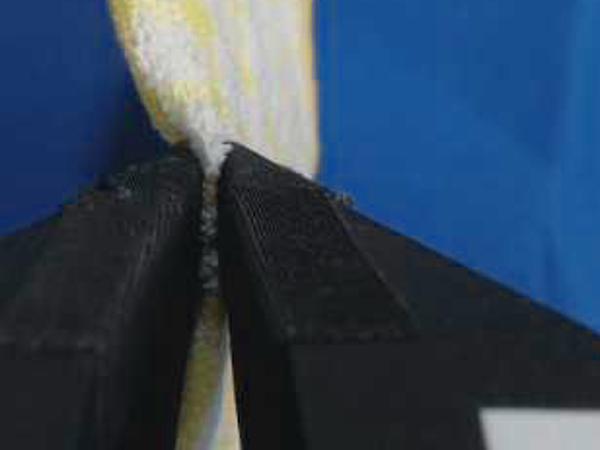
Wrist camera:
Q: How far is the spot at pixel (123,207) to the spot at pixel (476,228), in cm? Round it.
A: About 18 centimetres, straight-line.
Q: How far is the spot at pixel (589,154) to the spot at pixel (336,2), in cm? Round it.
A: About 7 centimetres, straight-line.
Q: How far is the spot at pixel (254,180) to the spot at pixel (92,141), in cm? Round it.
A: About 15 centimetres, straight-line.
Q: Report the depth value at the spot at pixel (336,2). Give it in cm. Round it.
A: Roughly 29 centimetres from the viewpoint.
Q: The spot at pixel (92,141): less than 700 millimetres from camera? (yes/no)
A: Yes.
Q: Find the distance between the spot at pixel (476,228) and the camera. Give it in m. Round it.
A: Somewhere near 0.29 metres.
